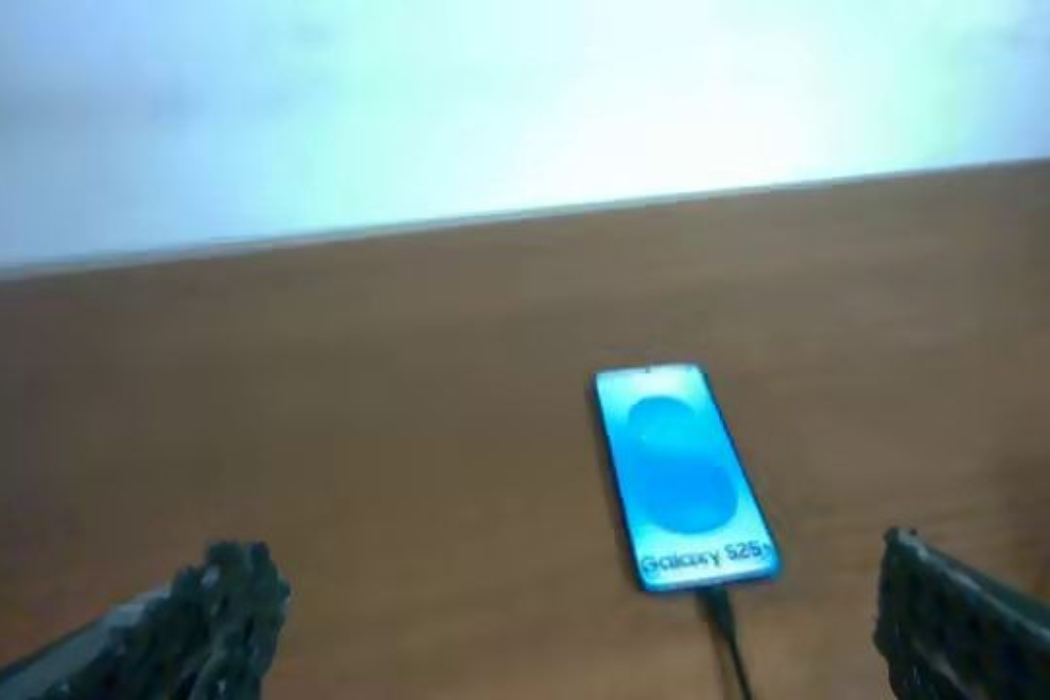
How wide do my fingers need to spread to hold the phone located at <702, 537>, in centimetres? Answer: 7.5
